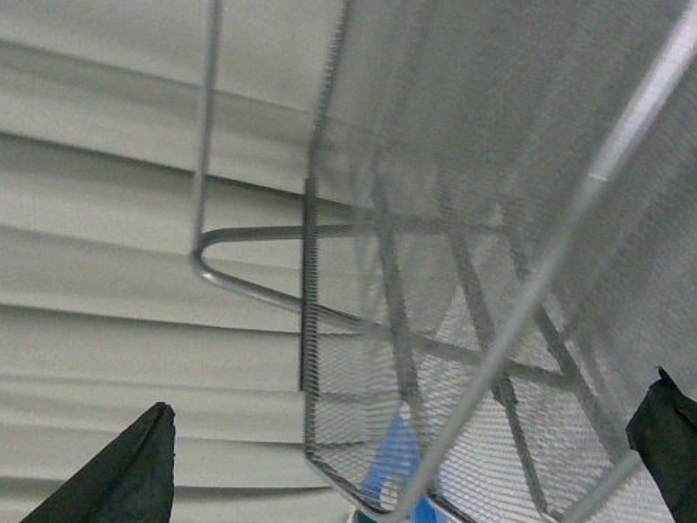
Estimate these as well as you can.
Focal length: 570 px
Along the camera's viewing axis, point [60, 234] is 19 in out.
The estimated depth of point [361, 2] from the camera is 15 in.
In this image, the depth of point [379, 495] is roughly 9 in.
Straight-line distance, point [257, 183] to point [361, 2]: 6 in.
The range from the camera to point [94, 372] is 24 in.
